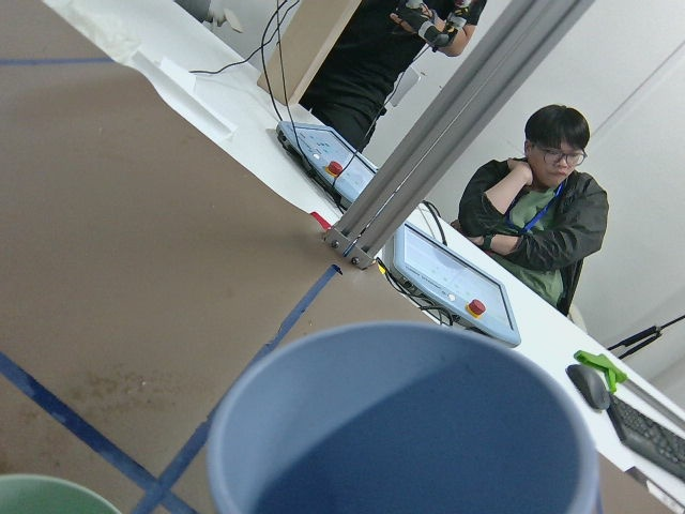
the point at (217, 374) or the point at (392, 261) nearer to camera the point at (217, 374)
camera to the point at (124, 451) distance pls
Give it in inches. 11.7 inches
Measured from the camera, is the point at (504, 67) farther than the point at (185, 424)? yes
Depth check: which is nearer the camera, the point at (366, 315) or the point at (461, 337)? the point at (461, 337)
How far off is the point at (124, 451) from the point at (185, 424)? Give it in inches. 1.7 inches
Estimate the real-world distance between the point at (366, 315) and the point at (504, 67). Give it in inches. 11.7 inches
